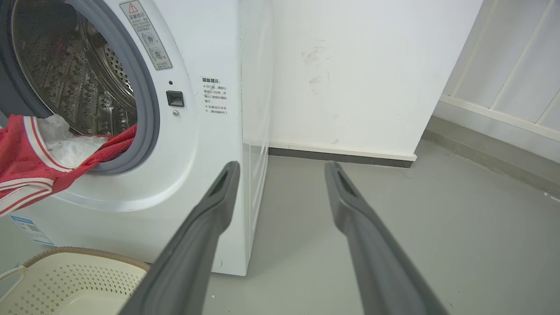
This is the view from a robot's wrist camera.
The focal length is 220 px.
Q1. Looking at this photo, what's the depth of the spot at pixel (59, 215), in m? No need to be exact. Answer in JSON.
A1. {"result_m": 0.47}

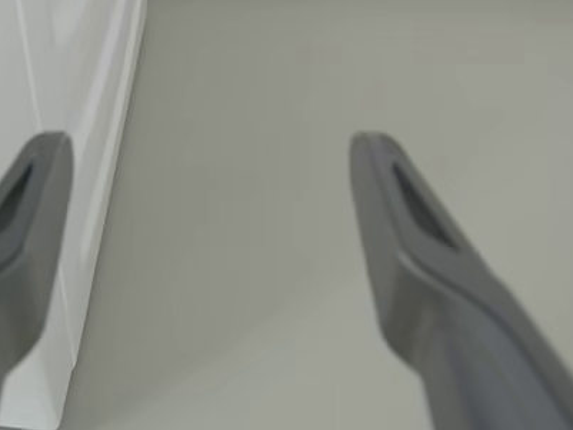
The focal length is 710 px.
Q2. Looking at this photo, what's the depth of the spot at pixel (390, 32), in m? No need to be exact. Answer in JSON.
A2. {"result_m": 0.81}

